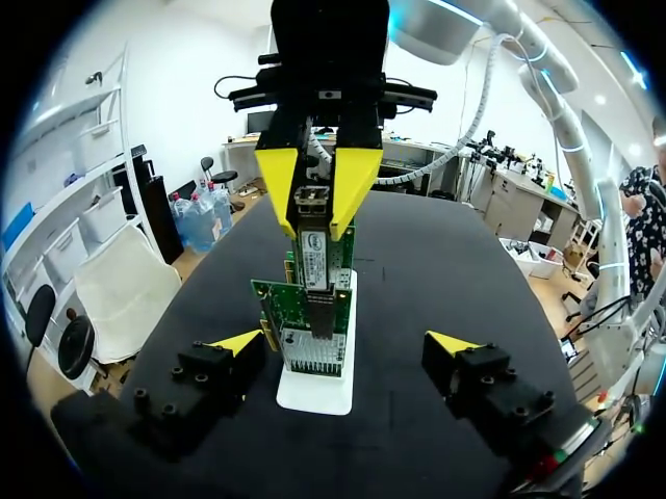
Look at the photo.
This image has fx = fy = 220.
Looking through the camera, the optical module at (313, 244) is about 10.4 centimetres away.
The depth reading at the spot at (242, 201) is 247.5 centimetres.
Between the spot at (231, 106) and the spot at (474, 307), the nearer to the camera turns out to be the spot at (474, 307).
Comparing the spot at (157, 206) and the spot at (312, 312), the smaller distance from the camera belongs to the spot at (312, 312).
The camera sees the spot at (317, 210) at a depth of 9.6 centimetres.
